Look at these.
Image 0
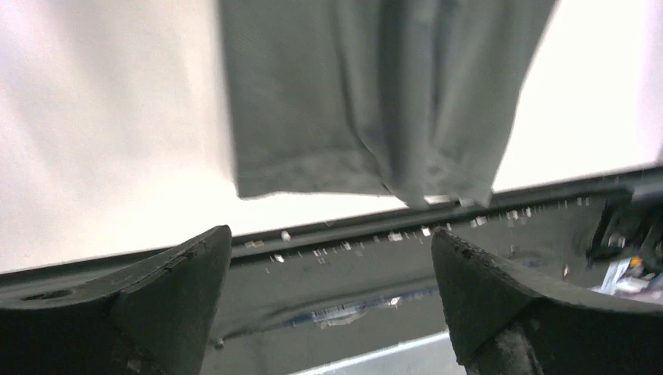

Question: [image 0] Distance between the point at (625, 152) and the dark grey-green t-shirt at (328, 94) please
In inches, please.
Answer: 11

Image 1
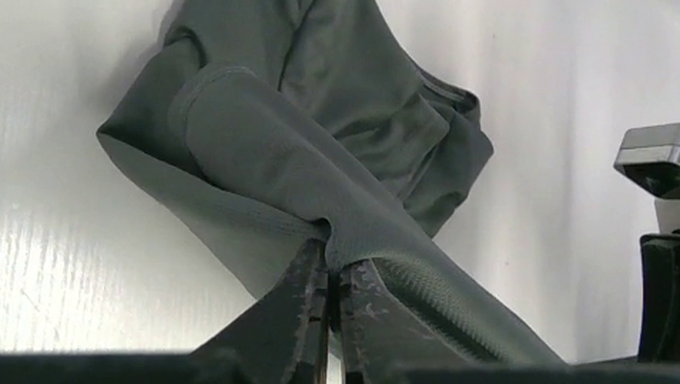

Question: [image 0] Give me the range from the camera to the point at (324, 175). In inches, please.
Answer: 9

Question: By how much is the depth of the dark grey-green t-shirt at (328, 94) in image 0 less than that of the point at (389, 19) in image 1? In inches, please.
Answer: 8

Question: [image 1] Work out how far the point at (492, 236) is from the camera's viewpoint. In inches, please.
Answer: 19

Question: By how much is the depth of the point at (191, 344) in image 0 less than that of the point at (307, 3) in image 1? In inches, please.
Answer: 9

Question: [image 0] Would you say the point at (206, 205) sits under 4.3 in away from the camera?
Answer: No

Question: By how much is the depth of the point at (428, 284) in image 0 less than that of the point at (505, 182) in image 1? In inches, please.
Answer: 8

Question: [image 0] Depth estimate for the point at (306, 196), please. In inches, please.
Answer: 9

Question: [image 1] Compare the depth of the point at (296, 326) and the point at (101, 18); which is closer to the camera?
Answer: point at (296, 326)

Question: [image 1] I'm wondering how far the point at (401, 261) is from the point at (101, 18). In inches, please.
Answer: 8

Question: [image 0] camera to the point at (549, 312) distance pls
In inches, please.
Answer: 3

